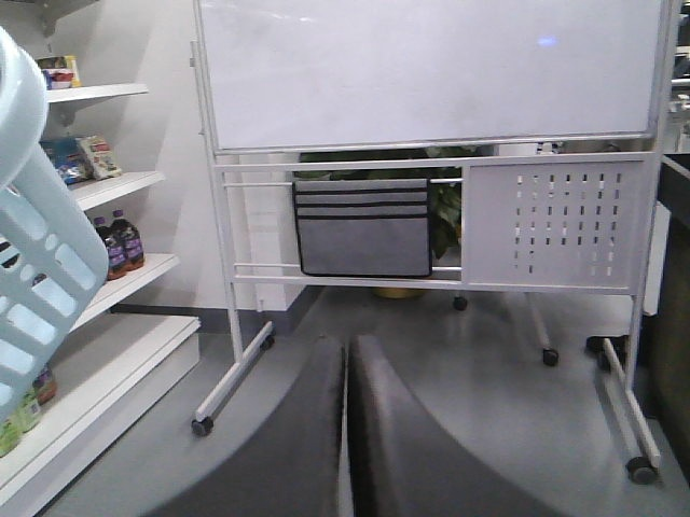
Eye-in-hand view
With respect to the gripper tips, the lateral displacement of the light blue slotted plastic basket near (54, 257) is 13 centimeters to the left.
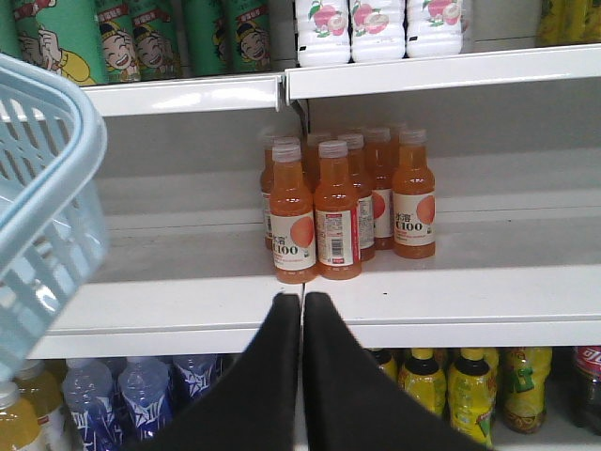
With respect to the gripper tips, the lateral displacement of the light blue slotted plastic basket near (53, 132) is 14 centimeters to the left.
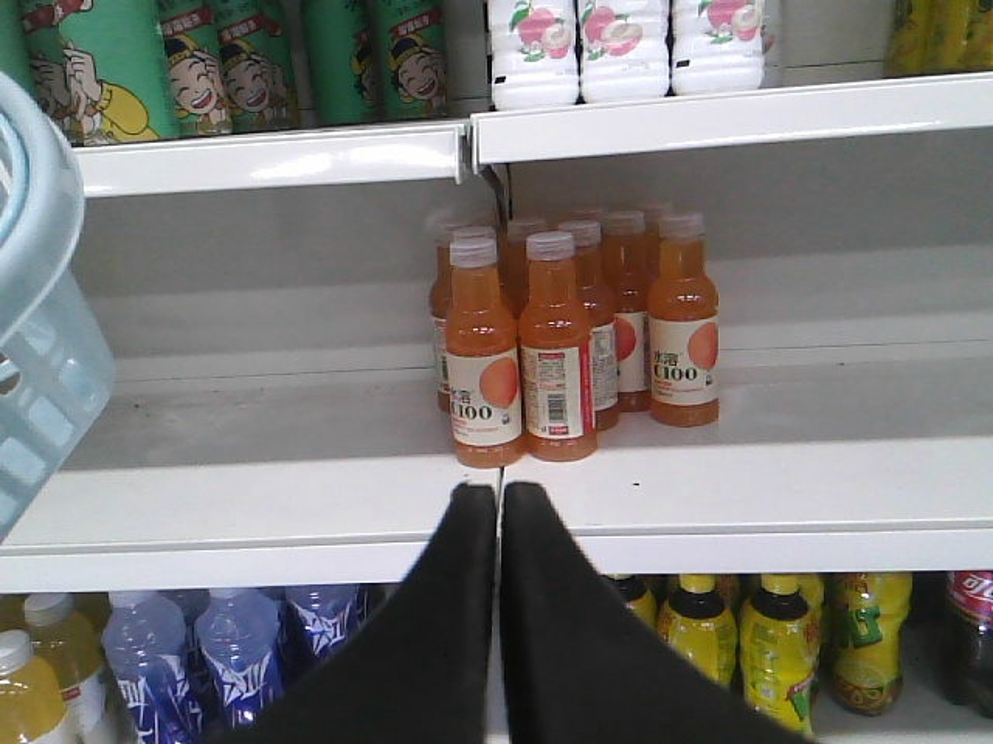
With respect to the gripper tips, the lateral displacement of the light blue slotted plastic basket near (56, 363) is 13 centimeters to the left.
